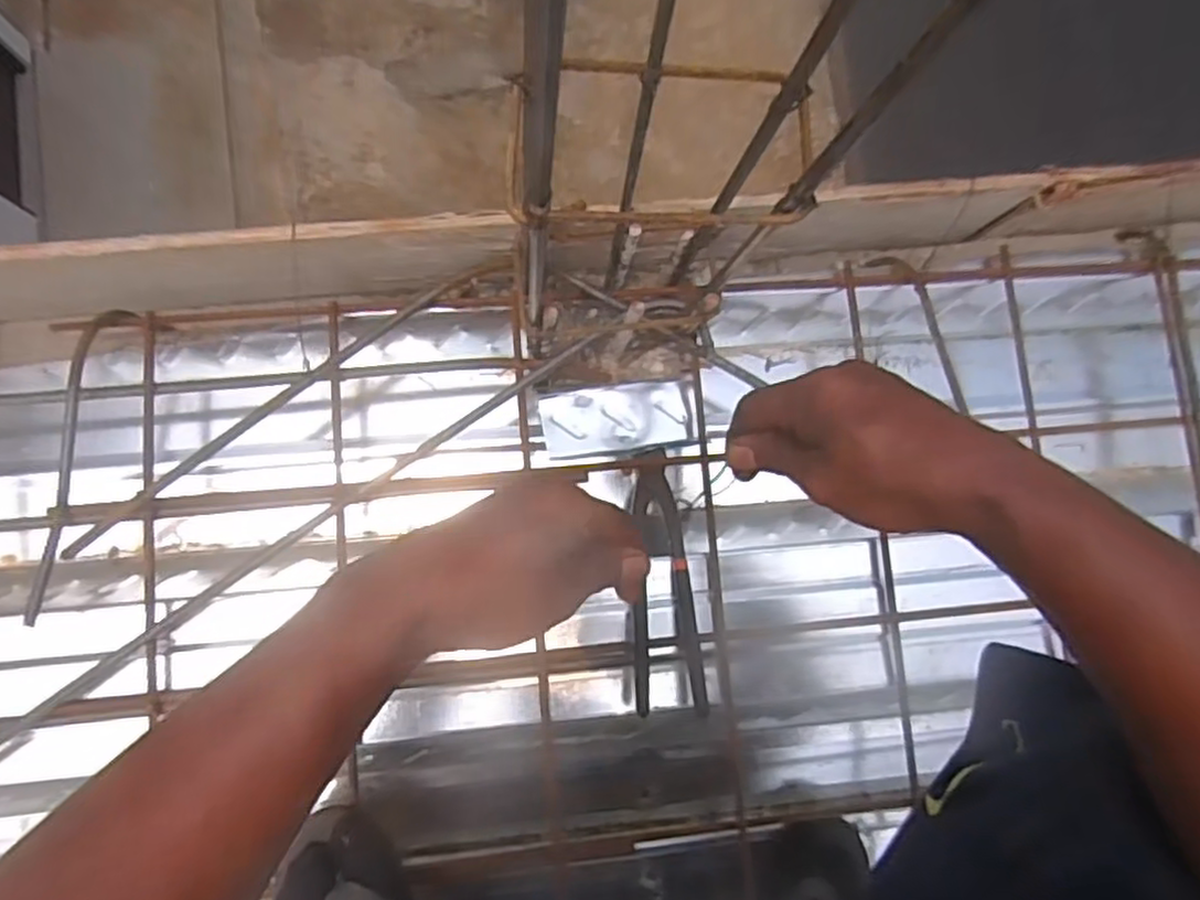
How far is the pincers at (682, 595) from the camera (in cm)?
64.2
